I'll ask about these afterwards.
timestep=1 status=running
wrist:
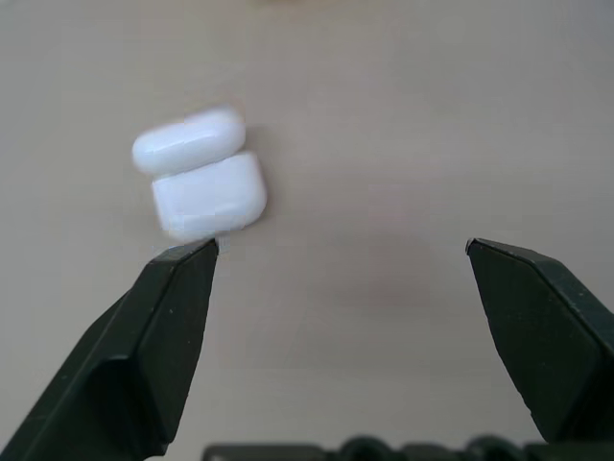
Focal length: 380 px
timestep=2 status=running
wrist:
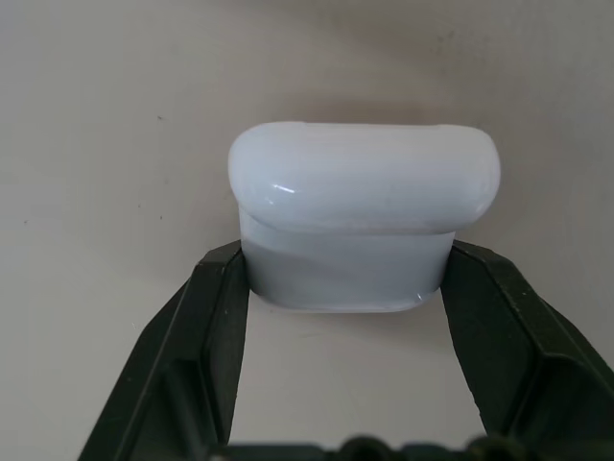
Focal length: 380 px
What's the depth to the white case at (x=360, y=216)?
Roughly 70 millimeters.
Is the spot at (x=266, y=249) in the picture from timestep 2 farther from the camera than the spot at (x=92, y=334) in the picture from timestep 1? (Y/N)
Y.
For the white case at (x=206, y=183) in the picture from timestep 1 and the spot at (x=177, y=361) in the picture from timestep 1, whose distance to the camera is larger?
The white case at (x=206, y=183) in the picture from timestep 1.
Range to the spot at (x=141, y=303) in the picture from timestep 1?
Roughly 65 millimeters.
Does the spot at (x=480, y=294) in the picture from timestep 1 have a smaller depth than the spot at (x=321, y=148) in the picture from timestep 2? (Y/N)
N.
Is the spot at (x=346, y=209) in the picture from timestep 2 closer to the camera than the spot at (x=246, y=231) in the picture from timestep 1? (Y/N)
Y.
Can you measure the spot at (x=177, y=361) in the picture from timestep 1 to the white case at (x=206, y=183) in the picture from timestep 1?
Roughly 115 millimeters.
